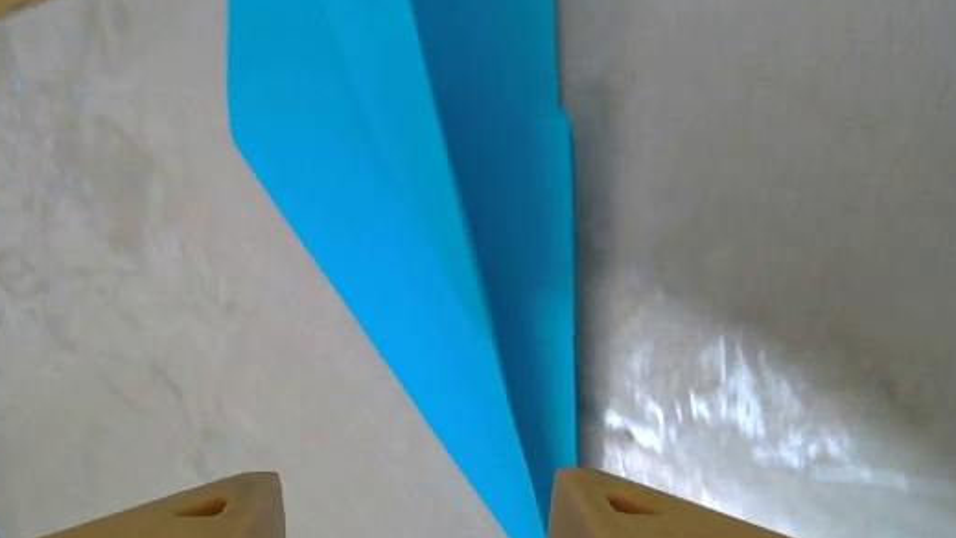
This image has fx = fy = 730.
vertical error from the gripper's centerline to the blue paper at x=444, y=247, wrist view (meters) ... up 0.003
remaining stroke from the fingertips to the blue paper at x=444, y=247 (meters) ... 0.067
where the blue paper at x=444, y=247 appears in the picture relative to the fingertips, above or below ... above
